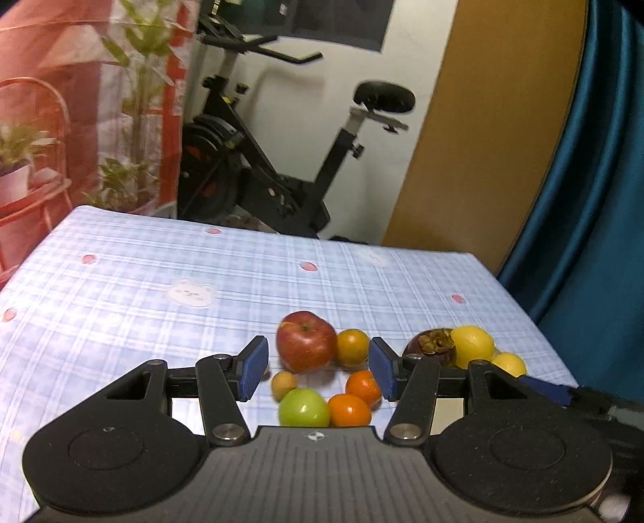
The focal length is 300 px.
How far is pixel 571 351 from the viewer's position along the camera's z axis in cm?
42.3

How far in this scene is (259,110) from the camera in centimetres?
124.2

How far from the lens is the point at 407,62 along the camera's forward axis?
95.8 centimetres

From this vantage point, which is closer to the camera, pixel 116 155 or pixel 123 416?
pixel 123 416

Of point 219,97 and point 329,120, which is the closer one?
point 219,97

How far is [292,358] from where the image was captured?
28.4cm

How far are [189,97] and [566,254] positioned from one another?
1535mm

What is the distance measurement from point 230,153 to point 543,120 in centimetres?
105.3

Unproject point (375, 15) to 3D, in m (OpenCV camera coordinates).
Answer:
(0.252, -1.127, 0.946)

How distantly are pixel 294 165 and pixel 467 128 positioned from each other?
0.912 meters

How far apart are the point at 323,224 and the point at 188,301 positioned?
854 mm

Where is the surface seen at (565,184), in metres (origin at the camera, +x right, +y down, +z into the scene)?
(0.569, -0.202, 0.497)

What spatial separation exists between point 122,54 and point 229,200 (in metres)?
0.753

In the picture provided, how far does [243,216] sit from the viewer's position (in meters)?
1.380

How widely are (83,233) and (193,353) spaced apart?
33.8 cm

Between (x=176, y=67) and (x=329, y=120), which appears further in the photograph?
(x=329, y=120)

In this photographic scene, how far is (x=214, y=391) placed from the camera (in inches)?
3.09

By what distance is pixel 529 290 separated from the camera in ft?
2.012

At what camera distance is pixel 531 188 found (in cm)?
55.4

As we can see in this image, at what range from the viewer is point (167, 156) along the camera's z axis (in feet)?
3.269

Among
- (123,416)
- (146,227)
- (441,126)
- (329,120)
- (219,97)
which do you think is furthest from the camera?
(329,120)

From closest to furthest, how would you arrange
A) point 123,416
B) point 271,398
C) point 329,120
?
point 123,416
point 271,398
point 329,120

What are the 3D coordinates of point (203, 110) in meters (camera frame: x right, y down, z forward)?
(-0.469, -0.664, 1.043)
